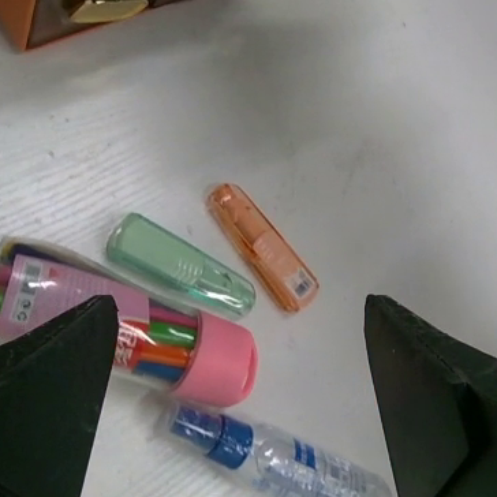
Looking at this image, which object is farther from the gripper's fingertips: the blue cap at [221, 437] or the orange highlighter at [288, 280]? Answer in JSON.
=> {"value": "orange highlighter"}
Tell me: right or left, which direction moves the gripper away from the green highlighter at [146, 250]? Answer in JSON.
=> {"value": "right"}
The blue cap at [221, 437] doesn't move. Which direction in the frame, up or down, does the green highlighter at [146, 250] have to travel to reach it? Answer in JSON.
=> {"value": "down"}
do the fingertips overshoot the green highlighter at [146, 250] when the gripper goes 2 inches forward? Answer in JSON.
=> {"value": false}
